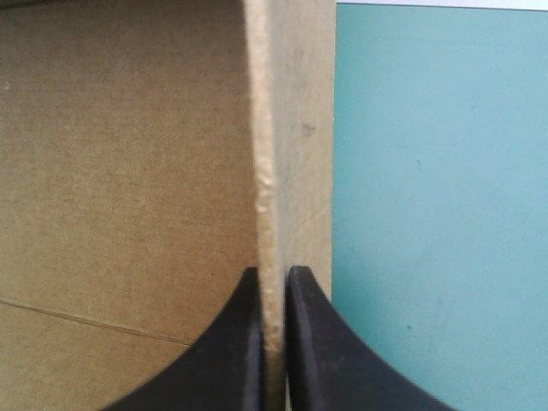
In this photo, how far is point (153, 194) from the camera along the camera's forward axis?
6.82 inches

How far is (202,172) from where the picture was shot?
0.556ft

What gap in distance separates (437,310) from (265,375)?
1.162 feet

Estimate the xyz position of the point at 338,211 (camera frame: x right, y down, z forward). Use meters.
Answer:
(0.072, 0.029, 0.464)

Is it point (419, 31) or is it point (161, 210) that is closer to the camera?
point (161, 210)

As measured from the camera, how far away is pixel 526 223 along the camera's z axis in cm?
41.0

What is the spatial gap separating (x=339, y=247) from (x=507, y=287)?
0.520 feet

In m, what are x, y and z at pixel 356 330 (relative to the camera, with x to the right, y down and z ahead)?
(0.081, 0.141, 0.414)

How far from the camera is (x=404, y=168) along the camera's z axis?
0.463 metres

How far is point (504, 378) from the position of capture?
0.369 meters

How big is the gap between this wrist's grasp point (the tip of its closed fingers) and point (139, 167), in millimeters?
85

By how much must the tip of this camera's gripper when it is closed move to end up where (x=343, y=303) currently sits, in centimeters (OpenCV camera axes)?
(7.0, 8.6, 30.4)

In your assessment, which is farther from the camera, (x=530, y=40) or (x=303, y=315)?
(x=530, y=40)

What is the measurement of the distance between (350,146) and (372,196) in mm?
66

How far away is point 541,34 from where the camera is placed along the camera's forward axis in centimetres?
47.5

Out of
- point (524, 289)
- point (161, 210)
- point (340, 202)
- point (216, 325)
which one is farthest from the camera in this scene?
point (340, 202)

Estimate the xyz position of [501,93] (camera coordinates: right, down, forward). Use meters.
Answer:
(0.248, -0.100, 0.464)

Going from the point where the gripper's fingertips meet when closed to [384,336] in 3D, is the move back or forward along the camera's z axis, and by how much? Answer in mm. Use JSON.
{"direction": "forward", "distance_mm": 284}

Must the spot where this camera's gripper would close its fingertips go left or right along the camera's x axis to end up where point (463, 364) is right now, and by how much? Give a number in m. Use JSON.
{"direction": "right", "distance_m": 0.169}

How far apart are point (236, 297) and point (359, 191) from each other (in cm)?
38.4

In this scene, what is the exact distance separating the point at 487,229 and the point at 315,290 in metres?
0.374

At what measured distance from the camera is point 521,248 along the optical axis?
40.4 centimetres

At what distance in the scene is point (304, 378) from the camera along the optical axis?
71 mm

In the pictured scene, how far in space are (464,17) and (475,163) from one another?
0.191 metres

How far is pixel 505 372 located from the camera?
1.215 ft

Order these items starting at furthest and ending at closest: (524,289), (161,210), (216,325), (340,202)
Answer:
(340,202), (524,289), (161,210), (216,325)
